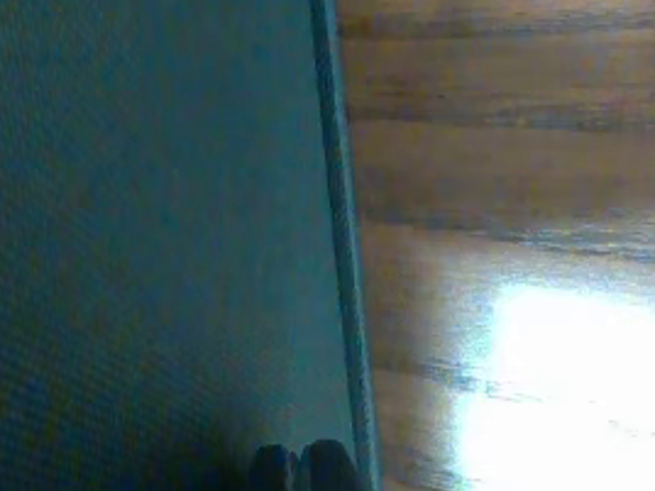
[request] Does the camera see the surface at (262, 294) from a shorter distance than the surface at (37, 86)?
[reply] No
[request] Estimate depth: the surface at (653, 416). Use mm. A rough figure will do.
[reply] Approximately 110 mm
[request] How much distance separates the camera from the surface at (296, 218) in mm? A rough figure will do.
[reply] Approximately 106 mm
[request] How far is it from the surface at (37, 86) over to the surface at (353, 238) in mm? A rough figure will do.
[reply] Approximately 59 mm
